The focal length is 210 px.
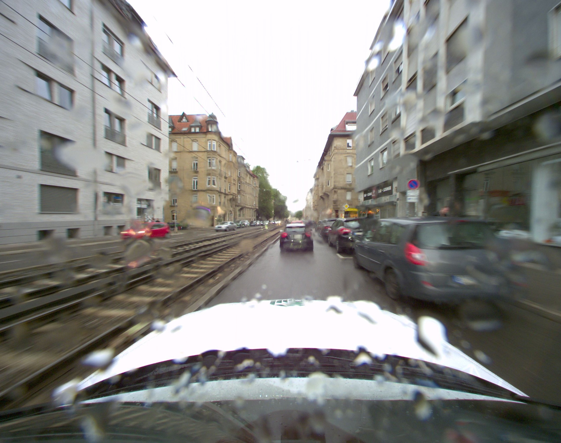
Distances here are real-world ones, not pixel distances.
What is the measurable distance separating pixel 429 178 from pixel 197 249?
42.4 feet

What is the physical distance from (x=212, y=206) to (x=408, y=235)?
132 feet

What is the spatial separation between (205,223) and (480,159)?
40.4m

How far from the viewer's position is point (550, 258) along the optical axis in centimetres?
554

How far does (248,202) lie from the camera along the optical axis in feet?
229

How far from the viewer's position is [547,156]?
581 cm

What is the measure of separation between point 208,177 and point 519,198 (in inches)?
1614

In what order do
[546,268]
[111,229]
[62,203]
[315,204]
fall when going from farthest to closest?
1. [315,204]
2. [111,229]
3. [62,203]
4. [546,268]

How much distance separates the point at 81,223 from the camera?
1573 centimetres

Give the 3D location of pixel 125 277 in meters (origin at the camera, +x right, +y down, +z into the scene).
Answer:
(-4.31, 1.54, 5.69)

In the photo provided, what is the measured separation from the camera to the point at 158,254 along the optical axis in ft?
33.5

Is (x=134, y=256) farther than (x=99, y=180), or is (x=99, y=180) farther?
(x=99, y=180)

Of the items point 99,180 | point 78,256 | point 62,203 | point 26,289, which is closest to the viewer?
point 26,289

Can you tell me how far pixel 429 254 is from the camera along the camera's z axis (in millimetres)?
3342

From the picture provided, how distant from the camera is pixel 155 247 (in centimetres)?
1147

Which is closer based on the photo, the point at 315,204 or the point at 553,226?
the point at 553,226

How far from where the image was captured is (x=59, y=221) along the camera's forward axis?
14279 millimetres

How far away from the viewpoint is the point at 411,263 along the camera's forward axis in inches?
135

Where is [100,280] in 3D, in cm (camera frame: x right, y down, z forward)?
(-493, 160, 563)

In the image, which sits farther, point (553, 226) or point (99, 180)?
point (99, 180)

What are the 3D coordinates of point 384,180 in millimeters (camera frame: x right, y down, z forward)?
(7699, -3031, 16139)

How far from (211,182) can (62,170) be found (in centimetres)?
2606

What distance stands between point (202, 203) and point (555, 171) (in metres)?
42.2
